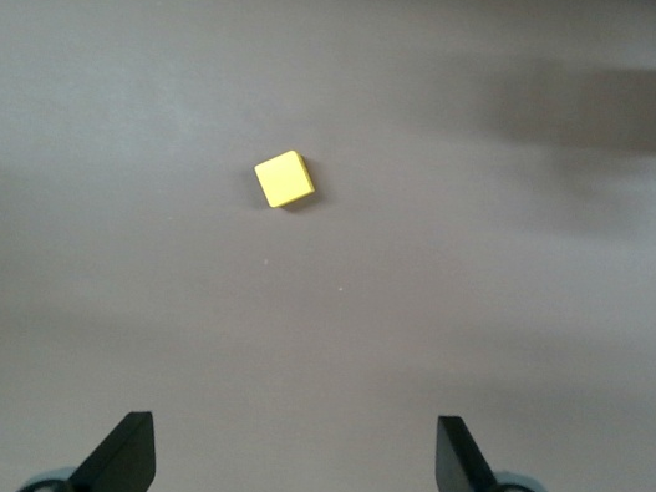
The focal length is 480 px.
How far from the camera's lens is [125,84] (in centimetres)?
58.4

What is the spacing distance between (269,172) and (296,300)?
0.164 meters

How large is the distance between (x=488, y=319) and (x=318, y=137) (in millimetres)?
303

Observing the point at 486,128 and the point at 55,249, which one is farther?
the point at 55,249

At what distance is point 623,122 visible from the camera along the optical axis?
553mm

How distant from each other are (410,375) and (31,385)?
1.630 ft

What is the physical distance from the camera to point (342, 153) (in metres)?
0.577

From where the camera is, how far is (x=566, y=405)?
59.2cm

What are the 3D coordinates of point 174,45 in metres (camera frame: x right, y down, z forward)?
(-0.183, -0.239, 0.576)

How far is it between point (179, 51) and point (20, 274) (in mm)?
349

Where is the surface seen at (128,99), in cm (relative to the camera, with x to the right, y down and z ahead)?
(-24.2, -17.8, 58.6)

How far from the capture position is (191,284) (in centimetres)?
60.5

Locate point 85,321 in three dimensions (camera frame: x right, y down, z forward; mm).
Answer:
(-313, 98, 619)

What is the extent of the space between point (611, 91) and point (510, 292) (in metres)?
0.258

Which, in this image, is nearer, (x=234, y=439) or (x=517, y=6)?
(x=517, y=6)

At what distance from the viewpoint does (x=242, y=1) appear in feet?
1.857

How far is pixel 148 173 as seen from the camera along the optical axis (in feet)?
1.949

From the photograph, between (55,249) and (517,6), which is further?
(55,249)

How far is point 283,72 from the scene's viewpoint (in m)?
0.572

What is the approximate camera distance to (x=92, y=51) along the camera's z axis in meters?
0.583

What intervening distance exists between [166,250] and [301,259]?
0.560 ft
